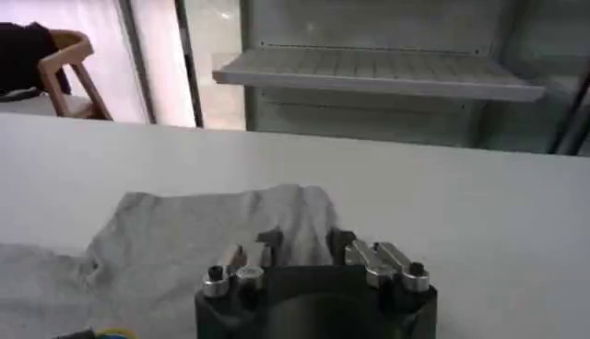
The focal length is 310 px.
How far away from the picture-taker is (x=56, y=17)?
159.6cm

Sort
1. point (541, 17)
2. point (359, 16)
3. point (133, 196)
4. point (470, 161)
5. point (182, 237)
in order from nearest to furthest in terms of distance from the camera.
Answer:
point (182, 237) < point (133, 196) < point (470, 161) < point (541, 17) < point (359, 16)

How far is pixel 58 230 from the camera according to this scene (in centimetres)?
21.7

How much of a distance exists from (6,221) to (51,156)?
0.104 m

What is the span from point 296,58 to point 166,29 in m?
0.952

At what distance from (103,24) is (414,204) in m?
1.898

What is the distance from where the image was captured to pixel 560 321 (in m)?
0.161

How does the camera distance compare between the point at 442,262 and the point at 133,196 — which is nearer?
the point at 442,262

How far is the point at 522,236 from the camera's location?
0.213m

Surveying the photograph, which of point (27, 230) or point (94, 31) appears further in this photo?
point (94, 31)

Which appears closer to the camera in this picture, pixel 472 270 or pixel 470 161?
pixel 472 270

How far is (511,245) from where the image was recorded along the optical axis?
0.206 metres

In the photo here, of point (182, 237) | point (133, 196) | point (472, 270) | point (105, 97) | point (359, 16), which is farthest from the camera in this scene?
point (105, 97)

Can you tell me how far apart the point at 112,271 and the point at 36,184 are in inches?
5.78

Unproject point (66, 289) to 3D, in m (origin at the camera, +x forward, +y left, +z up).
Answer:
(0.178, 0.137, -0.067)

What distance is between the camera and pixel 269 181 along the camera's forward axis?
0.269 metres

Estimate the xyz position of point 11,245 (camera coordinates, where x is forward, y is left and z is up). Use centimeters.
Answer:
(20.6, 19.6, -4.8)

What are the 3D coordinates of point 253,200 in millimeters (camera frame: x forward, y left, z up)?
(247, 36, -20)

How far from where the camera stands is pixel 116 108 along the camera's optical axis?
1.818 meters

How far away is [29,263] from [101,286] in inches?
2.22

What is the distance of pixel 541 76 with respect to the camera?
2.605 feet

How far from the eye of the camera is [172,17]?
145.9 centimetres

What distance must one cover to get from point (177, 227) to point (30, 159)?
20.1cm
